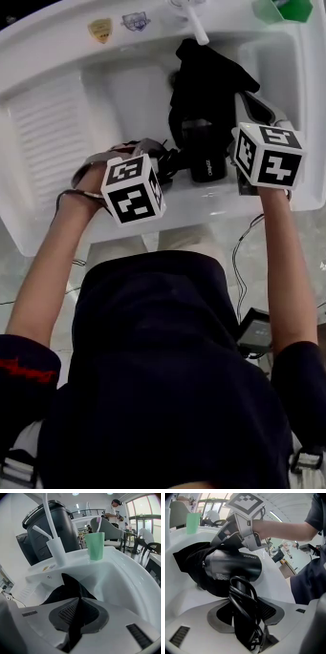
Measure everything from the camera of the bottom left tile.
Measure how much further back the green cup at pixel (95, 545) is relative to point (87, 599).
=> 3.5cm
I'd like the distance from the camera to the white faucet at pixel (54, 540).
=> 13.0cm
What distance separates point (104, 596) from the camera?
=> 17.4cm
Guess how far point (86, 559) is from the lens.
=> 19.2cm
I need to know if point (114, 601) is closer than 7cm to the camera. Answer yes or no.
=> no
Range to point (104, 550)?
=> 20.3cm
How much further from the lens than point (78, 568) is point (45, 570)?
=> 3.9cm
